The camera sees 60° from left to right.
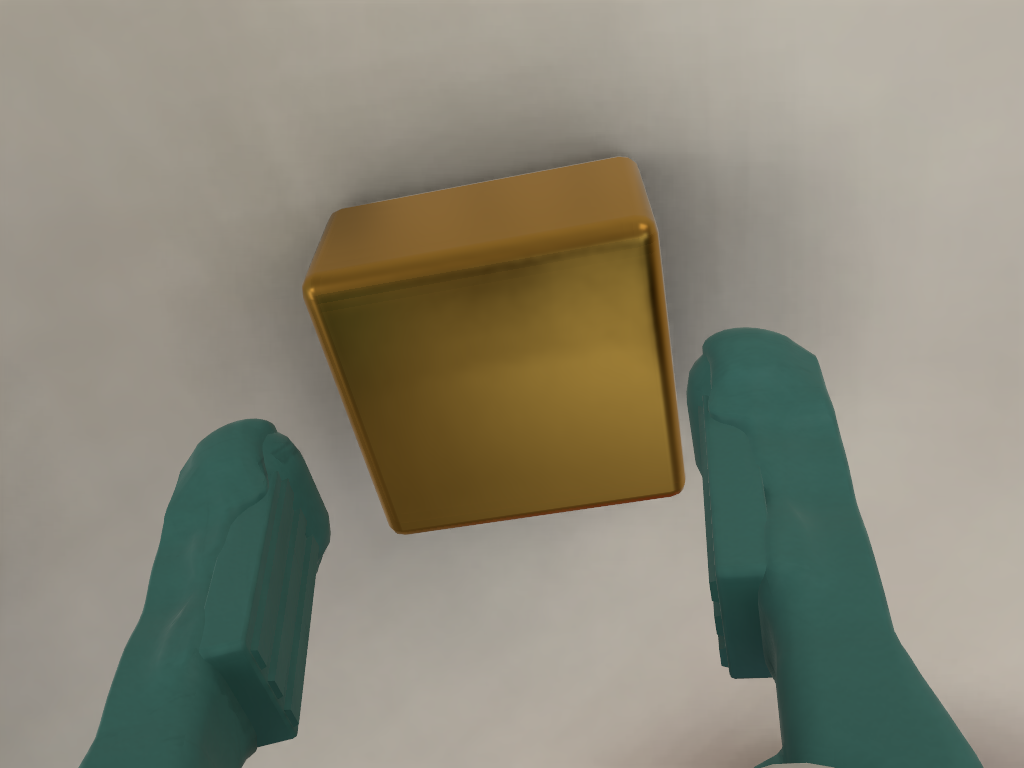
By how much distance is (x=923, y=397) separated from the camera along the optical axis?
0.17 metres

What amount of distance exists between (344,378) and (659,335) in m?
0.05

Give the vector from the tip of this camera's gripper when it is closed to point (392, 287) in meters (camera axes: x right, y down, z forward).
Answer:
(-0.015, -0.022, 0.002)

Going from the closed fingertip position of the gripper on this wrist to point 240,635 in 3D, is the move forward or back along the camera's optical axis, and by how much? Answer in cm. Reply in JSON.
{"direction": "back", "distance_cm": 3.2}

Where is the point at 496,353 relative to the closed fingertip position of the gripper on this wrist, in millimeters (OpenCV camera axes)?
(-1, -13, 9)

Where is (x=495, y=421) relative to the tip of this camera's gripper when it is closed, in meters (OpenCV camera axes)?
(-0.001, -0.003, 0.016)

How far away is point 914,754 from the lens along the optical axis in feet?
0.22

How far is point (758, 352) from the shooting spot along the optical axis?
10.5 centimetres

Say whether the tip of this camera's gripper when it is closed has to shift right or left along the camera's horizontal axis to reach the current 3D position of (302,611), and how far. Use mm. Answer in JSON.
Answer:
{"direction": "left", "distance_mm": 24}

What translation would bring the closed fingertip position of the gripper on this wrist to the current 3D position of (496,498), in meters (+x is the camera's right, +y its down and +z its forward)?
(-0.001, 0.011, 0.025)

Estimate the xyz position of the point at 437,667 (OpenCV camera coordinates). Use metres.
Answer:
(-0.018, 0.068, 0.212)

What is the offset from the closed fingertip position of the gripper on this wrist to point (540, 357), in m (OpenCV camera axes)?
(0.006, -0.012, 0.009)

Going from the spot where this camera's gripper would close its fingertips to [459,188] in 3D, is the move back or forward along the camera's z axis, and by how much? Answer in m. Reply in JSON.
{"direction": "forward", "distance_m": 0.020}

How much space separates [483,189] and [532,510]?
0.05 meters

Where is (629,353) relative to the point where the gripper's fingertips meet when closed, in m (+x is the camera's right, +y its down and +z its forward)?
(0.019, -0.013, 0.009)

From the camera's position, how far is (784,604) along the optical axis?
8.1 cm

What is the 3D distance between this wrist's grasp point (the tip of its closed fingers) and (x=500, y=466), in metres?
0.02

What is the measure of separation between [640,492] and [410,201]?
61mm

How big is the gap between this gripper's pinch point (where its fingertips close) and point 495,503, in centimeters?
2.8

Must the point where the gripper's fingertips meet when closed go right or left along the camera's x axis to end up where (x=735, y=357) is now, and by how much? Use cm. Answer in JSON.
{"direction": "right", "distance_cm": 2.8}
